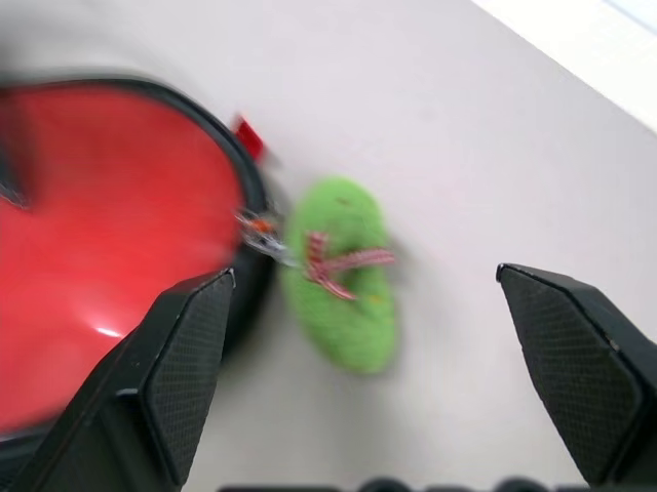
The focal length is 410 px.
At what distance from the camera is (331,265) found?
0.571 ft

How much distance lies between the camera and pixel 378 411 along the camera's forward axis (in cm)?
16.1

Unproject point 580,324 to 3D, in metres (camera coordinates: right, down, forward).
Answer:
(0.046, 0.014, 0.071)

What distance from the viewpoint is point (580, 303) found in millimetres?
73

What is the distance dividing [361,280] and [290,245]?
1.39 inches

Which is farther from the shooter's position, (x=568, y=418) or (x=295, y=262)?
(x=295, y=262)

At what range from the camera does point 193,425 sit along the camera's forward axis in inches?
2.94

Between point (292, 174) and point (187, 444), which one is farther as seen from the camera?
point (292, 174)

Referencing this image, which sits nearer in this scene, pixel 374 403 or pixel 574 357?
pixel 574 357

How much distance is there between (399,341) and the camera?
0.576 feet

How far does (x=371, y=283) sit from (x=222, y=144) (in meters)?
0.09

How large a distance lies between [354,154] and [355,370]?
0.381 ft

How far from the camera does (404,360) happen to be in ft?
0.57

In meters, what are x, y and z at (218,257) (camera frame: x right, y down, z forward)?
(-0.043, 0.005, 0.165)

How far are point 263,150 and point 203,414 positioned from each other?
0.496 feet

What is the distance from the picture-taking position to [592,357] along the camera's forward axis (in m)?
0.07

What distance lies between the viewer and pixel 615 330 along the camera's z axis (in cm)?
6.7

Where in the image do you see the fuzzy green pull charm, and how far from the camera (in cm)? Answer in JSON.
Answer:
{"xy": [345, 273], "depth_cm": 17.8}
